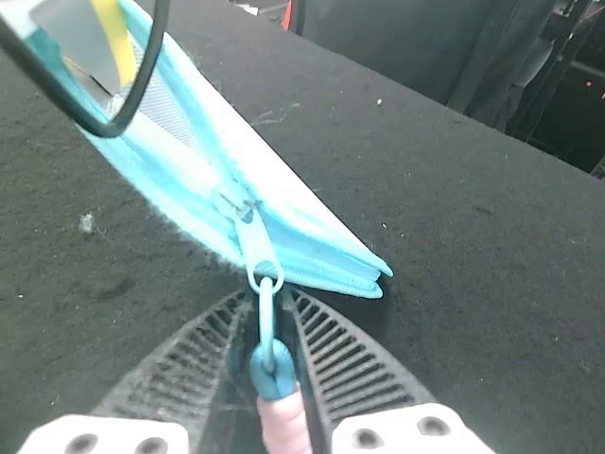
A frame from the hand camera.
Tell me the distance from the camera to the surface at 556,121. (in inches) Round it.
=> Approx. 57 inches.
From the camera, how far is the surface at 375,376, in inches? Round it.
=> Approx. 4 inches.
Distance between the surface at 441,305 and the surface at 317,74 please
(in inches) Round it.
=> Approx. 12 inches.
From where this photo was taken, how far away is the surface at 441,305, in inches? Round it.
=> Approx. 11 inches.
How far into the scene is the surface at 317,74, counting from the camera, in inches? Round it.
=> Approx. 18 inches.
